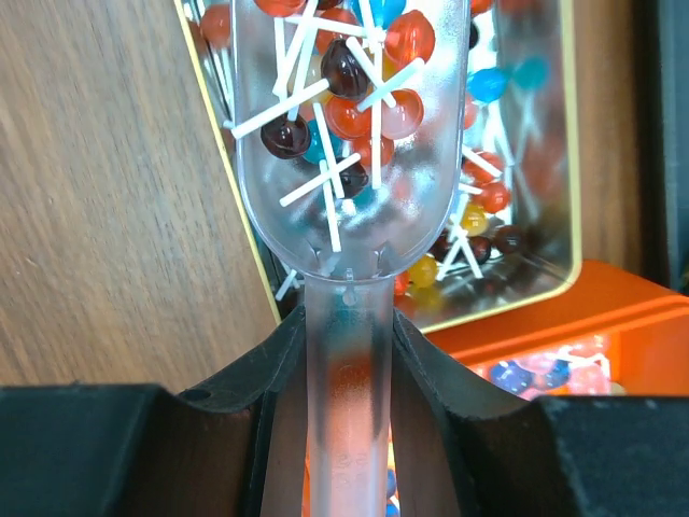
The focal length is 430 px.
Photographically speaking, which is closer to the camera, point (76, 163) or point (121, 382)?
point (76, 163)

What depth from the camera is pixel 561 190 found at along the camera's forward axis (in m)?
0.164

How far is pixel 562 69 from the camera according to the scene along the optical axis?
14.9 cm

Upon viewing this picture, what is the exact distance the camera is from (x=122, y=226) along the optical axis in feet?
0.581

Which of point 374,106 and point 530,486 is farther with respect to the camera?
point 374,106

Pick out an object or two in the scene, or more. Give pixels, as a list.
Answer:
- clear plastic scoop [355, 247]

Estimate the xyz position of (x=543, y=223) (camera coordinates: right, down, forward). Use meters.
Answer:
(0.081, -0.018, 0.180)

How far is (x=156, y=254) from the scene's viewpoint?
7.20 inches

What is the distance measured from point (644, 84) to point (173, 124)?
0.206 m

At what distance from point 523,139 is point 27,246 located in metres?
0.213

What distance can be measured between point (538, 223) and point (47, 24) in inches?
8.11

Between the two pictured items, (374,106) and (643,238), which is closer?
(374,106)

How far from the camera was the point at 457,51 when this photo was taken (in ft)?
0.349

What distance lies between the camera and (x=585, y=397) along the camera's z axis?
33 mm

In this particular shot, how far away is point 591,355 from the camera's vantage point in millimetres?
226

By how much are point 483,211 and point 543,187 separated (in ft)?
0.084

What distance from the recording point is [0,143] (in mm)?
161

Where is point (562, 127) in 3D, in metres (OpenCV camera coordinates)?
(0.079, -0.052, 0.158)
